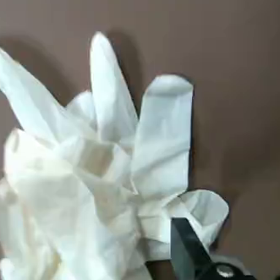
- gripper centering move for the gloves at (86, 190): Right by 0.4 centimetres / up by 1.6 centimetres.
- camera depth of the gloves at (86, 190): 15.4 centimetres.
